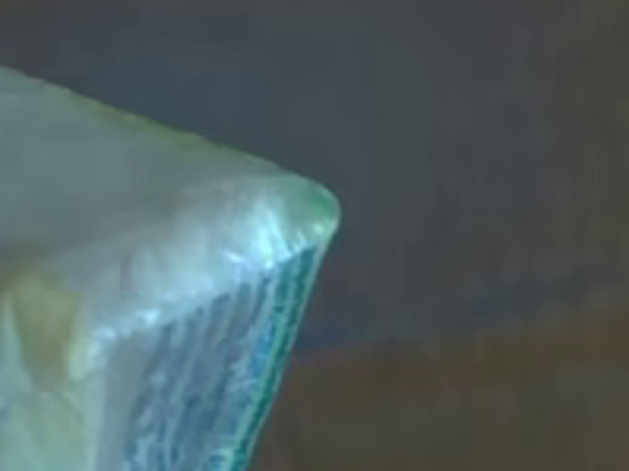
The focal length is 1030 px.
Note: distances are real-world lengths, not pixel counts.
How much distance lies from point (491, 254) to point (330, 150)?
0.031 meters

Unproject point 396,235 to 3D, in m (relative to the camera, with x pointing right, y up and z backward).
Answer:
(0.013, 0.000, -0.183)

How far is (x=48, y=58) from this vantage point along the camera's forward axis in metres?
0.184

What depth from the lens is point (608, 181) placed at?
17.6 cm

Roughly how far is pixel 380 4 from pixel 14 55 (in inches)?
2.55

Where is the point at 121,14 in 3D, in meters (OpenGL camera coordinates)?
(-0.034, 0.039, -0.181)

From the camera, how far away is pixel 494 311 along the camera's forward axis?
0.183 meters

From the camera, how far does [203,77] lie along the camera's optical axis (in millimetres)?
181

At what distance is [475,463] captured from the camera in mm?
189

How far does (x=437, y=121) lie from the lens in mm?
178

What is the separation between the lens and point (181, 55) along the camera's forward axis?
0.181m

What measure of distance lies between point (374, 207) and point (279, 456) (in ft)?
0.166

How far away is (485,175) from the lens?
0.179 meters

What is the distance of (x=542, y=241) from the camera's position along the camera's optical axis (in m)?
0.180

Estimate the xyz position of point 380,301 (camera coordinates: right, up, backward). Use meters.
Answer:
(0.011, -0.012, -0.186)
